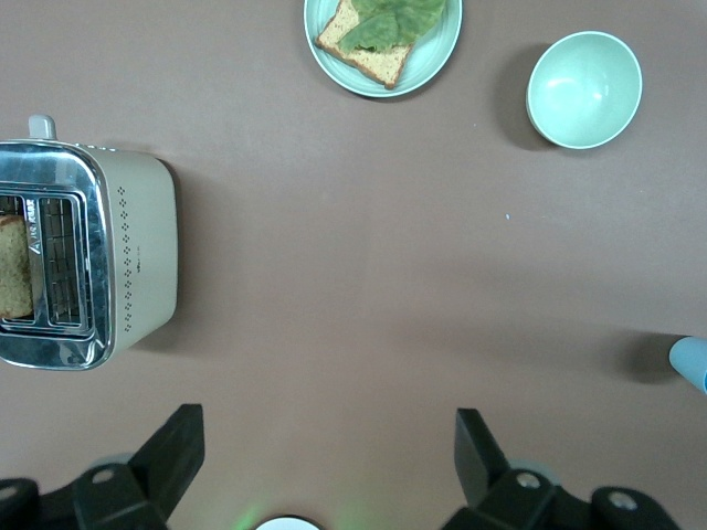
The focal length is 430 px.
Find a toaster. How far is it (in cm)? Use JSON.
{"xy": [96, 207], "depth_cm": 43.8}
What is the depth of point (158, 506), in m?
0.119
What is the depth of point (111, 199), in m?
0.450
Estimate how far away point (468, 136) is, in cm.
57.8
